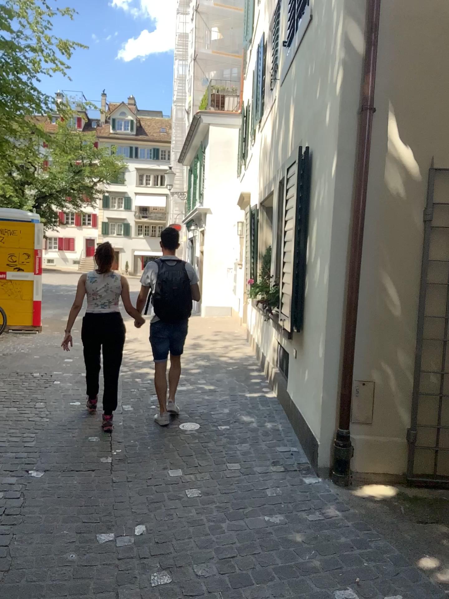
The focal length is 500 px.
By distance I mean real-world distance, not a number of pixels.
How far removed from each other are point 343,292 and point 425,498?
4.68 ft

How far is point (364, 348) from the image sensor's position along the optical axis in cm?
342

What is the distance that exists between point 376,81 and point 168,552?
3086mm

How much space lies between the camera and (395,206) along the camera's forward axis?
332cm

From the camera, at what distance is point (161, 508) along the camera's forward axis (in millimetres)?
3023

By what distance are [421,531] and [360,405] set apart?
863 millimetres

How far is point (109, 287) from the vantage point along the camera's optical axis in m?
4.49

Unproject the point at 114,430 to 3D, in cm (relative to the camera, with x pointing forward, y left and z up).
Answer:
(437, 96, -115)

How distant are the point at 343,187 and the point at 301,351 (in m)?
1.41

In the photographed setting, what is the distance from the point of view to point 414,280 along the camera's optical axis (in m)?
3.34

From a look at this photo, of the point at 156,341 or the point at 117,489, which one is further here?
the point at 156,341

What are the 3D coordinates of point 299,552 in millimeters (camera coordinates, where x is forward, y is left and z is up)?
(2594, -382, -1314)

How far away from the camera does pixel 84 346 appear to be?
4.59 meters

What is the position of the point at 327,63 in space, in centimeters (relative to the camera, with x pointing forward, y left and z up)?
(370, -75, 173)

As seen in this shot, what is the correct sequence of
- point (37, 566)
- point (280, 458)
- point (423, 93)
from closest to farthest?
point (37, 566) < point (423, 93) < point (280, 458)

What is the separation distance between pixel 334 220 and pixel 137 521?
225 centimetres

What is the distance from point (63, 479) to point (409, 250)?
2763 millimetres

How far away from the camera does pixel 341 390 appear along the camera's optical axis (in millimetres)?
3369

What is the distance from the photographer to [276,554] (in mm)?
2574

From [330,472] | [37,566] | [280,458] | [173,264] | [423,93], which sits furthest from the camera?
[173,264]

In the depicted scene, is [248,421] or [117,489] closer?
[117,489]

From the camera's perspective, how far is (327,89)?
3645 millimetres
